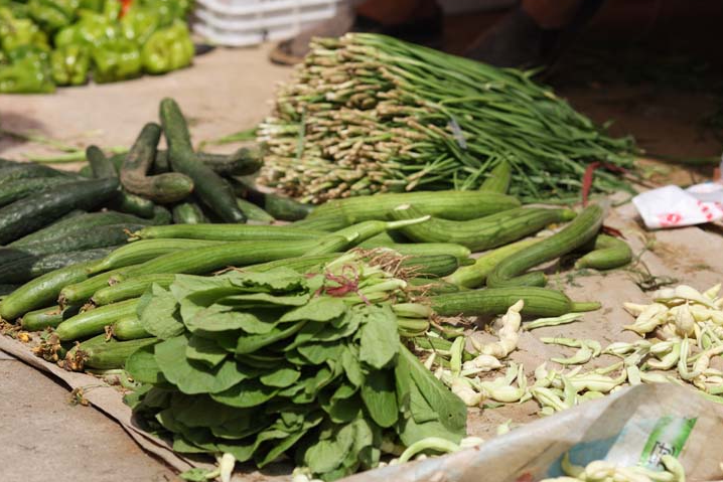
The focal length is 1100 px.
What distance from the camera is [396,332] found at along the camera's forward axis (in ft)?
10.1

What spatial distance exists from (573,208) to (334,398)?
2.38 metres

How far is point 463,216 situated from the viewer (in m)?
4.59

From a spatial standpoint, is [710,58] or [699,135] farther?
[710,58]

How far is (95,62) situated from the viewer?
22.7 ft

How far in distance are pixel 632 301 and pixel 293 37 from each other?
12.3 feet

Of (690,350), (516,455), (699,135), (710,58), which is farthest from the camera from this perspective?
(710,58)

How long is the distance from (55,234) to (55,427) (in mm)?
1092

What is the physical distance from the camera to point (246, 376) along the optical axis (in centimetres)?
299

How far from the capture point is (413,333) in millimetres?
3389

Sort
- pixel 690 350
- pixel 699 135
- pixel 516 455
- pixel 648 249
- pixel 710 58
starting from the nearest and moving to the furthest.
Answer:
pixel 516 455 < pixel 690 350 < pixel 648 249 < pixel 699 135 < pixel 710 58

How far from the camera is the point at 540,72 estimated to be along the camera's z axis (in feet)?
22.5

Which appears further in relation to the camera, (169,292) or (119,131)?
(119,131)

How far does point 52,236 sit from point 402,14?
3.34 meters

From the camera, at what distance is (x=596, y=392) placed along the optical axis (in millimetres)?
3610

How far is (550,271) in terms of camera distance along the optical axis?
15.0ft

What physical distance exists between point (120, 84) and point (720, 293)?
13.3 ft

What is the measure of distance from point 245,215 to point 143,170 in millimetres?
492

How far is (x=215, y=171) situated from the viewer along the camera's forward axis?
4835 mm

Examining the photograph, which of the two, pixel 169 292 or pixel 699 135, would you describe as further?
pixel 699 135

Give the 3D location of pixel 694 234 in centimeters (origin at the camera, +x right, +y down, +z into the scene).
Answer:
(148, -3, 487)

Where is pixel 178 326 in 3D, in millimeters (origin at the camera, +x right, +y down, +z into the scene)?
(-516, 243, 3147)

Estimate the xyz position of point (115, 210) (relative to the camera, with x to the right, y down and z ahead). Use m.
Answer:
(-1.04, -0.13, 4.75)
